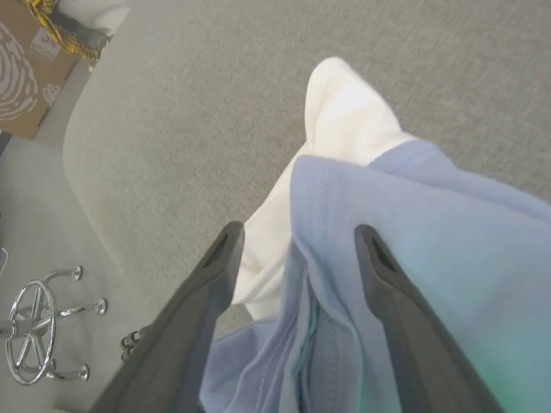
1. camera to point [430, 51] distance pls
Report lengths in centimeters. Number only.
14.2
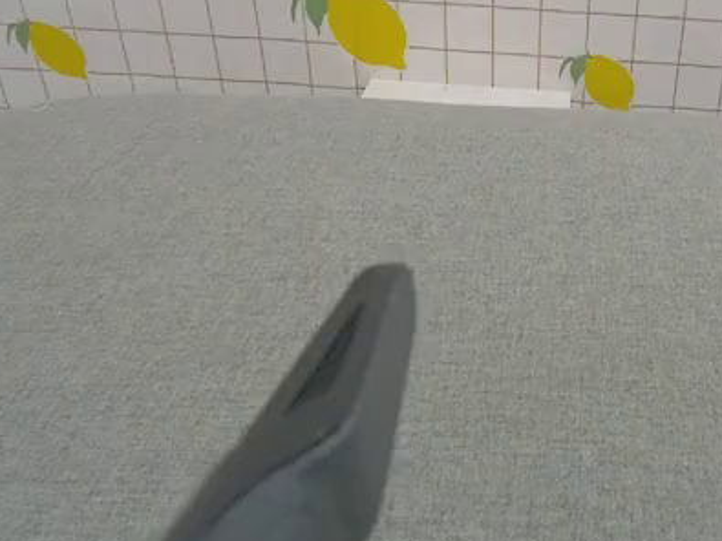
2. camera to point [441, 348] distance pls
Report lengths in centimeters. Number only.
28.2
